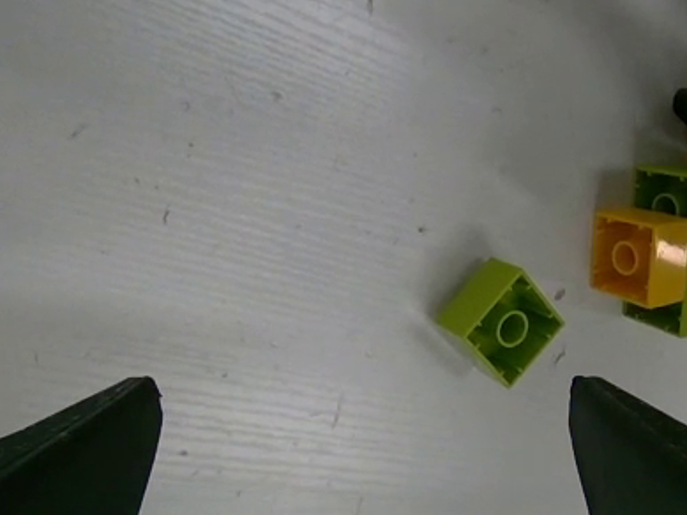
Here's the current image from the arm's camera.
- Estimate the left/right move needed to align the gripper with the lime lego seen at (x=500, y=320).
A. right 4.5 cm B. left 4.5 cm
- A.
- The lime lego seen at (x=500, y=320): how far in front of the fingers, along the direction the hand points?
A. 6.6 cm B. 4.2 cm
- A.
